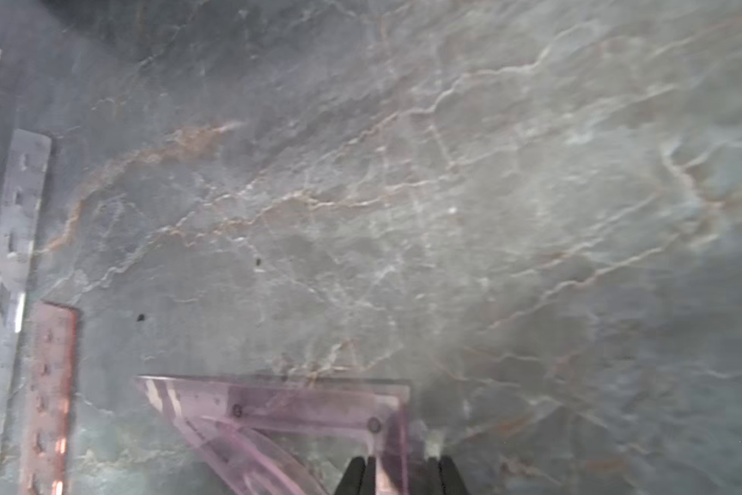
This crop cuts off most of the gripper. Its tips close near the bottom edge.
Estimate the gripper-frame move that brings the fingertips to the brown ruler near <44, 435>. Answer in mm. left by 162 mm, down by 48 mm and forward by 55 mm
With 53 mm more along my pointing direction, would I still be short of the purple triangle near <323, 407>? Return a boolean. false
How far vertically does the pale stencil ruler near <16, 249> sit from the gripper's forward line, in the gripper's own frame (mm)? up by 17 mm
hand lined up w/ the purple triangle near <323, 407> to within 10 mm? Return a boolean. false
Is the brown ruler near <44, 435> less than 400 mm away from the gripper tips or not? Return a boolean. true
